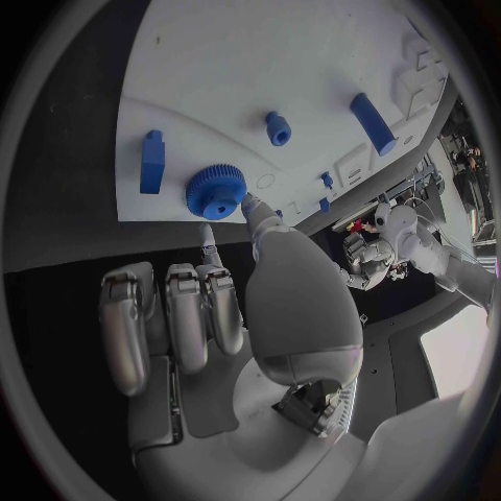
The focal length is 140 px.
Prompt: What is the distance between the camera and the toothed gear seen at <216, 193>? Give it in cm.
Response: 11.4cm.

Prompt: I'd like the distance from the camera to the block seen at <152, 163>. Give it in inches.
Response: 2.2in.

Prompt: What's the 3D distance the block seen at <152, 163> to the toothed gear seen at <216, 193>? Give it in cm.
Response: 6.2cm.

